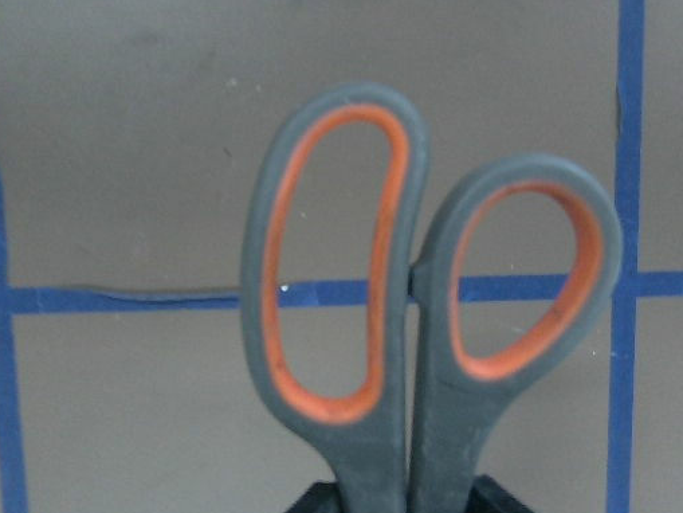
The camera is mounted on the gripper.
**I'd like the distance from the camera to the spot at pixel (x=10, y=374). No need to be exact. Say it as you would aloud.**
twenty-three centimetres

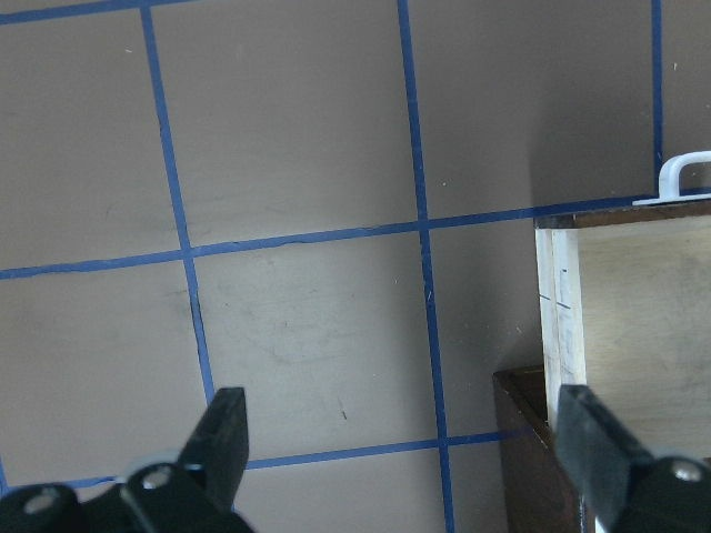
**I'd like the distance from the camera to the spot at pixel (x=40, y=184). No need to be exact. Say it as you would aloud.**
fifty centimetres

